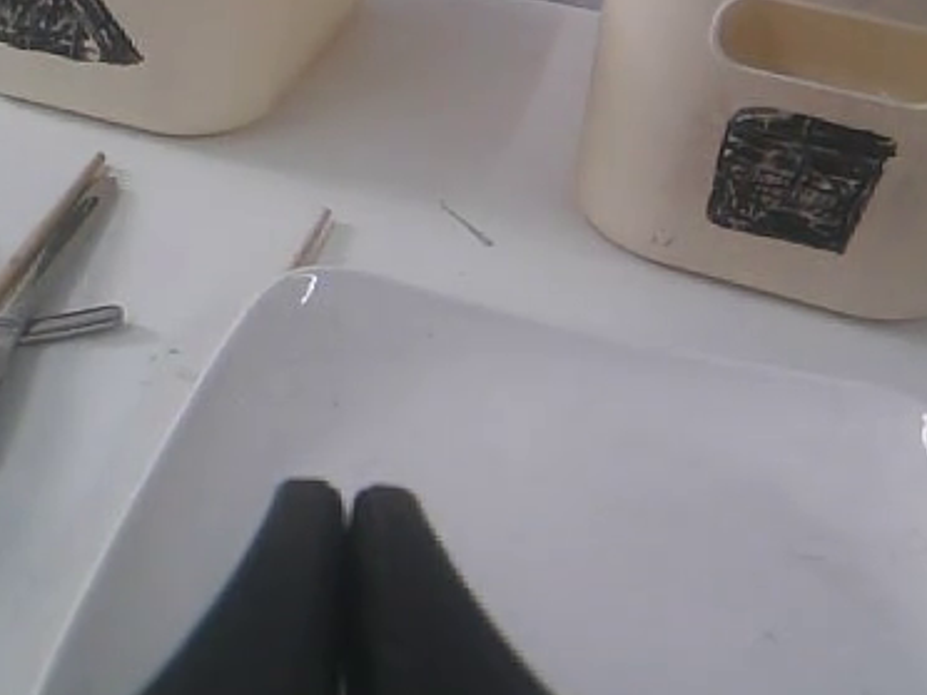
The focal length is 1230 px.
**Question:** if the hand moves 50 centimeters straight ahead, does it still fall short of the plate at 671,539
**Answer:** nope

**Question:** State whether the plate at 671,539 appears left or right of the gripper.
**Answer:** right

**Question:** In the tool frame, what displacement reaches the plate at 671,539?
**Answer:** right 9.8 centimeters, down 13.8 centimeters, forward 20.6 centimeters

